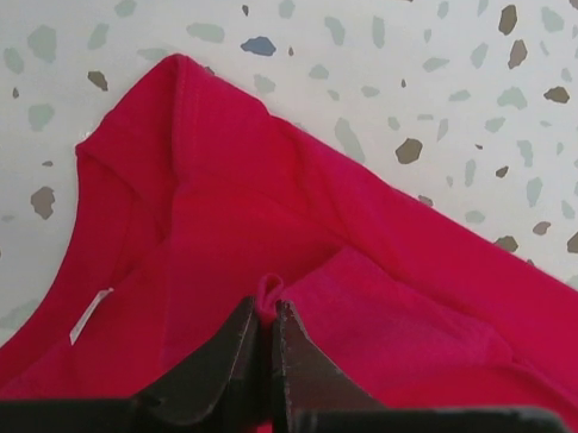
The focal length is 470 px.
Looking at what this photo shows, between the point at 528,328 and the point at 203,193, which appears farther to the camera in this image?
the point at 528,328

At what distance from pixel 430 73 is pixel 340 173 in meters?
0.09

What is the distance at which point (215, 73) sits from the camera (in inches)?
10.46

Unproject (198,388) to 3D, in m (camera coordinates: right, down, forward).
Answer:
(-0.015, 0.029, 0.078)

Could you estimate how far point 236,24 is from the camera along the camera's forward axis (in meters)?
0.27

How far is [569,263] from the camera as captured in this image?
1.025 feet

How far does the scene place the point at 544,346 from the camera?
28.9cm

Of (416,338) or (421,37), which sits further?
(421,37)

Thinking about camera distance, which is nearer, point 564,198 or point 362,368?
point 362,368

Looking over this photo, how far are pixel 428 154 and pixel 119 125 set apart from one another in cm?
18.3

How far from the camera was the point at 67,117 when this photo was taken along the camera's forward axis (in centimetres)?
25.0

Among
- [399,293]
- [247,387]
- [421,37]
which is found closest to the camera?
[247,387]

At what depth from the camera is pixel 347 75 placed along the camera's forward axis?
11.08 inches

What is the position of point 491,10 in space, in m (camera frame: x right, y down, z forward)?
(0.131, -0.134, 0.301)

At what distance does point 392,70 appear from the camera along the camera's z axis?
0.29m

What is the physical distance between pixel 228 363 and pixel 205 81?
0.642 ft

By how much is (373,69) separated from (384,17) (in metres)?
0.03

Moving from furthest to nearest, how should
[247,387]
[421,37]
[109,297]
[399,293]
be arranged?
[421,37]
[399,293]
[109,297]
[247,387]

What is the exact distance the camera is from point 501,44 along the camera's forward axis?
0.30 metres

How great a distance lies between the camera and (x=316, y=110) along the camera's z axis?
0.911ft

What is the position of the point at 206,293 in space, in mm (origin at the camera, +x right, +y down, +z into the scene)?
(-43, 40, 243)

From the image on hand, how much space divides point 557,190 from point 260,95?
20.9cm

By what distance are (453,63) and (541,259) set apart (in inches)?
5.63
